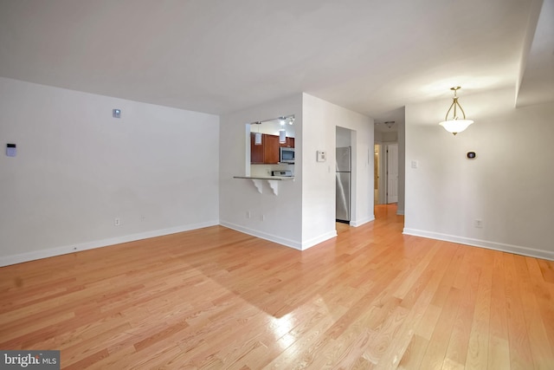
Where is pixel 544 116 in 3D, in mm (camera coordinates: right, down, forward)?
(3706, -949, 3289)

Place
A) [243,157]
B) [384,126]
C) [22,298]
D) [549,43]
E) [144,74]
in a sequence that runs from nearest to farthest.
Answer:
[549,43] < [22,298] < [144,74] < [243,157] < [384,126]

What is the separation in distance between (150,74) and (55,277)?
106 inches

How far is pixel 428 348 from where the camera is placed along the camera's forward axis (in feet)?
5.41

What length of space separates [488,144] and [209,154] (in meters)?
5.04

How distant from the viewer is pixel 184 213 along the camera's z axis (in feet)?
16.1

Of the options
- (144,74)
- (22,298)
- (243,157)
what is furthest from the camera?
(243,157)

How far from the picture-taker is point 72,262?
327 cm

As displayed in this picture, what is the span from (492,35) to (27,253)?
5.95m

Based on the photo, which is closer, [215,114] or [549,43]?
[549,43]

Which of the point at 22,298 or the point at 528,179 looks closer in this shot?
the point at 22,298

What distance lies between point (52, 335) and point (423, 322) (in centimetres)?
291

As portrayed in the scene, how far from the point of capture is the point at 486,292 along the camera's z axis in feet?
7.82

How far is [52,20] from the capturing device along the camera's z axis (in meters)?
1.91

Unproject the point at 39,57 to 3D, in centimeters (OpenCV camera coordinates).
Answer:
(-256, -137, 255)

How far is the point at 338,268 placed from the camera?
118 inches

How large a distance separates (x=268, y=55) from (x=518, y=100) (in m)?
3.38

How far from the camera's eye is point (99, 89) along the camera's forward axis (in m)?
3.55

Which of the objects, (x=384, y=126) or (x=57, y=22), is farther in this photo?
(x=384, y=126)

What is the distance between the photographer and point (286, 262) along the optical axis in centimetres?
319

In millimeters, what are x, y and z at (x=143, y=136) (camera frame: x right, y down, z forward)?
(-2433, -882, 4312)

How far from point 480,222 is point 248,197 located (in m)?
3.95

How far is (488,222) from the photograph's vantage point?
370cm
